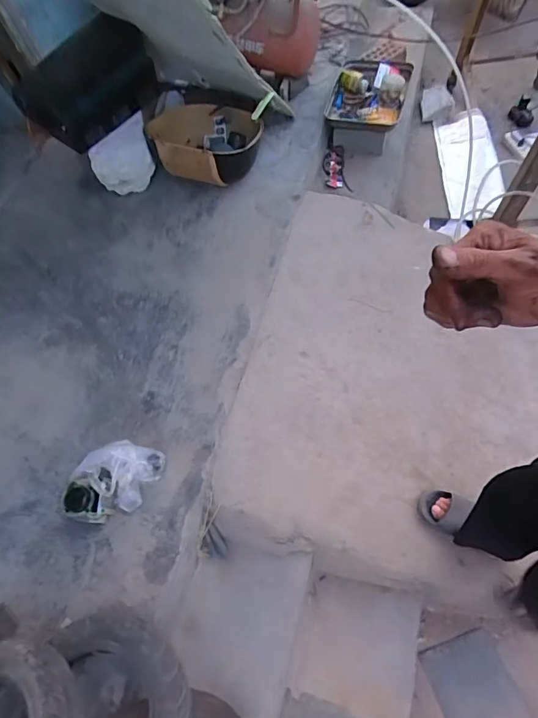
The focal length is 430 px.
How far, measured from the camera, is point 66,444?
3.670 feet

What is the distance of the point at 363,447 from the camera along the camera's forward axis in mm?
1147

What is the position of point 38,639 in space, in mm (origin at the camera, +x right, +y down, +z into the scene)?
(-508, 619, 939)

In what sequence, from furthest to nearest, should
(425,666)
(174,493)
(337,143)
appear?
(337,143)
(425,666)
(174,493)

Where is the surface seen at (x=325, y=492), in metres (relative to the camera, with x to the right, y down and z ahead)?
(0.145, 0.341, 1.091)

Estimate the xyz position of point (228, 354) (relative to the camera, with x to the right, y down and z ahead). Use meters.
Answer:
(-0.111, -0.013, 1.175)

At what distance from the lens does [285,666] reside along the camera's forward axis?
1.028 meters

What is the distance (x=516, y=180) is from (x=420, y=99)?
2.350 feet

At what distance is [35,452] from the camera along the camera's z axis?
111.0cm

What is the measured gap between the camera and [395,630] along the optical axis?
111.2cm

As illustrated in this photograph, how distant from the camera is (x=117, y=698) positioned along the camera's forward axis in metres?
0.877

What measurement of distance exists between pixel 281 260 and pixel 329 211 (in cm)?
26.6

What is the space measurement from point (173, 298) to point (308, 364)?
435mm

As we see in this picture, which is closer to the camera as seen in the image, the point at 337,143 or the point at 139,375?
the point at 139,375

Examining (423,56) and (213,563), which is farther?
(423,56)

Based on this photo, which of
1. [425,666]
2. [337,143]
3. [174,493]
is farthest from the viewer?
[337,143]

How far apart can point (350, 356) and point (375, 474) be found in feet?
1.086

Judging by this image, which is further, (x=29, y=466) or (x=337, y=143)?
(x=337, y=143)

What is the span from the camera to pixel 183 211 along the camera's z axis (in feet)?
4.485

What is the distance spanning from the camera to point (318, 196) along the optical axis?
137.8cm

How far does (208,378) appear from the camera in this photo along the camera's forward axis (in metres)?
1.149

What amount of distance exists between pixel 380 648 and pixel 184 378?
858mm

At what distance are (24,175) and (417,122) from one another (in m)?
1.645
